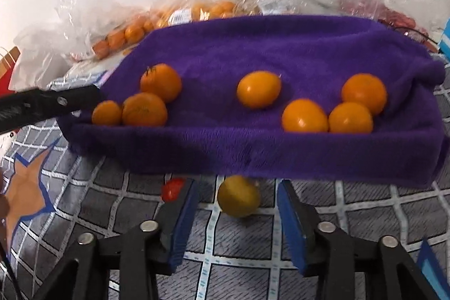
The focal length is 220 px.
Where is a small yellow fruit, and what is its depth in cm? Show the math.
Location: (238, 193)
Opposite edges: (217, 196), (260, 196)
Apparent size = 260 - 217 = 43 px
Real size ≈ 2.7 cm
Distance = focal length * real size / apparent size = 220 * 2.7 / 43 = 13.8 cm
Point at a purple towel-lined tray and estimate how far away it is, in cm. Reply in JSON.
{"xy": [210, 133], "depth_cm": 14.1}
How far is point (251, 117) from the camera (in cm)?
18.8
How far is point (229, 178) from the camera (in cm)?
13.7
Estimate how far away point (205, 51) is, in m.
0.284
